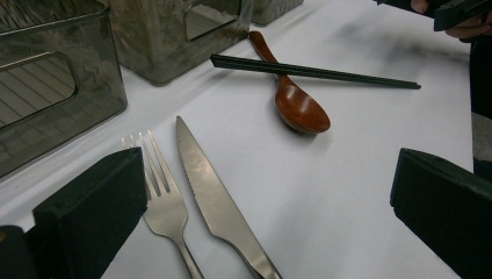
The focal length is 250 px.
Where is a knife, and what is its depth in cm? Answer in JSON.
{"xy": [224, 219], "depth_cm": 15.1}
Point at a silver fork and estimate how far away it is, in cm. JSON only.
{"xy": [166, 213], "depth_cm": 15.0}
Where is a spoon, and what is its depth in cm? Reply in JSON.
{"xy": [303, 114], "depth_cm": 20.7}
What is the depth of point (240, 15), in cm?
27.4
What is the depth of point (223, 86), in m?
0.242
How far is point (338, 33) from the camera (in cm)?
36.0
